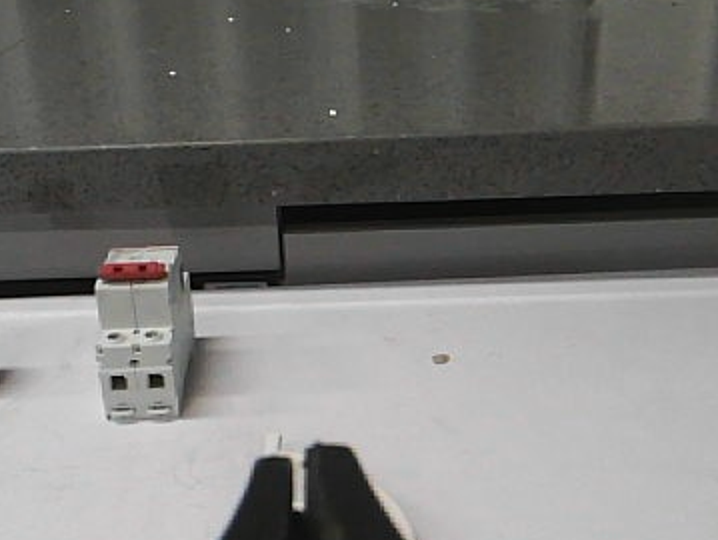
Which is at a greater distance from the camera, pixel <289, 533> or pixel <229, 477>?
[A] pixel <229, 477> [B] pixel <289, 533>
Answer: [A] pixel <229, 477>
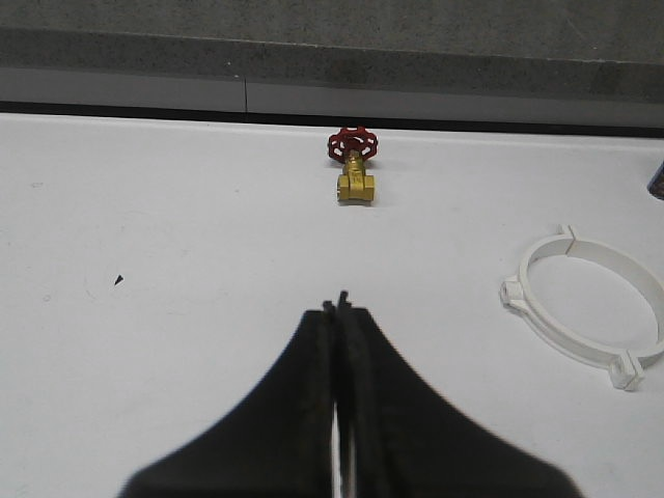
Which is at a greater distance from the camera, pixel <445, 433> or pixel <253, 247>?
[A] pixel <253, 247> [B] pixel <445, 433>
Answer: [A] pixel <253, 247>
